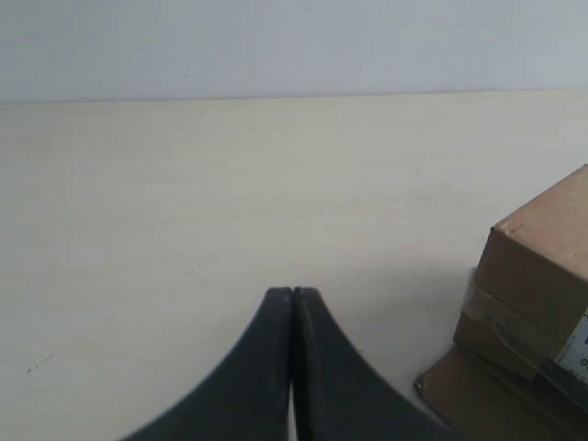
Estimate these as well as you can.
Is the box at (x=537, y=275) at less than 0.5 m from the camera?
yes
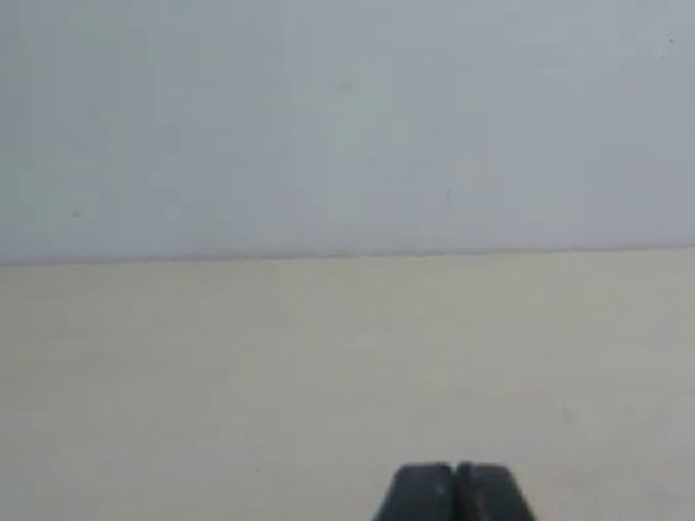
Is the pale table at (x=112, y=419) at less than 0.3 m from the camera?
no
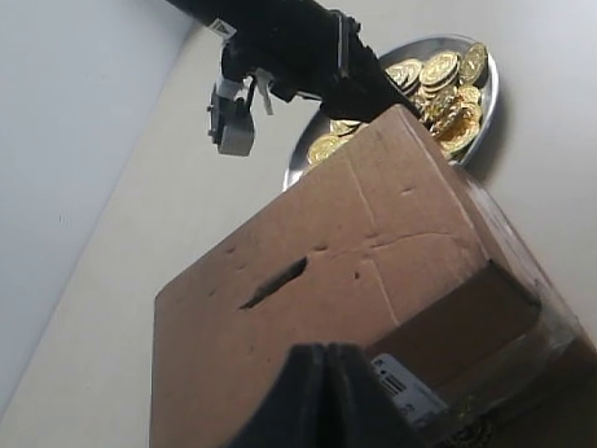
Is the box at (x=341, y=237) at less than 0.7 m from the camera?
yes
